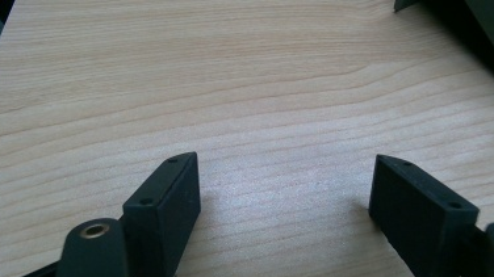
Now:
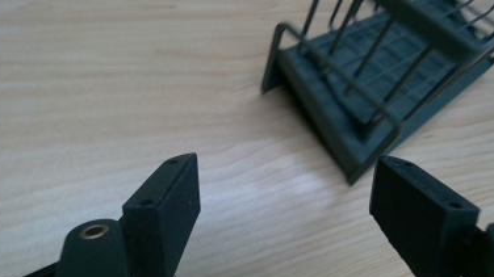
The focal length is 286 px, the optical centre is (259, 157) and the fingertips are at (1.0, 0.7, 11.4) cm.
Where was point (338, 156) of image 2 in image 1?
out of view
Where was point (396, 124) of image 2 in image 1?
out of view
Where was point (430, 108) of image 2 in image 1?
out of view
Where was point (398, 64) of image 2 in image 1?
out of view
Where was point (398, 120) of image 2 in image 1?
out of view
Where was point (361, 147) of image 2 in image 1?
out of view
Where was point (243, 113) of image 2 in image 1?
[373, 32]
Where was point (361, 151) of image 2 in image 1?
out of view
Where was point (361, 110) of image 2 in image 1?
out of view
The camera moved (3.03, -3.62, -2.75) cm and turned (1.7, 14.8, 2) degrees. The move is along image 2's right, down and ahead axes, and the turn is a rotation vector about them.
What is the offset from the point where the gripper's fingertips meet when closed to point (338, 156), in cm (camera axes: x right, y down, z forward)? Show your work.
In image 1: out of view, so can't triangulate
Depth by eye ≈ 18.7 cm
Right of the camera = (x - centre x) · depth / focal length = (338 - 259) · 18.7 / 286 = 5.2 cm
Down from the camera = (y - centre y) · depth / focal length = (156 - 157) · 18.7 / 286 = -0.1 cm
From the fingertips = (right, down, depth) - fingertips = (5.2, -0.1, 18.7) - (1.0, 0.7, 11.4) = (4.2, -0.8, 7.3) cm
Is that point where the fingertips would close? no
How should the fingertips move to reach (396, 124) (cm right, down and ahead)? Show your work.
In image 1: out of view, so can't triangulate
Depth by eye ≈ 15.8 cm
Right of the camera = (x - centre x) · depth / focal length = (396 - 259) · 15.8 / 286 = 7.6 cm
Down from the camera = (y - centre y) · depth / focal length = (124 - 157) · 15.8 / 286 = -1.8 cm
From the fingertips = (right, down, depth) - fingertips = (7.6, -1.8, 15.8) - (1.0, 0.7, 11.4) = (6.6, -2.5, 4.4) cm
Is that point where the fingertips would close? no
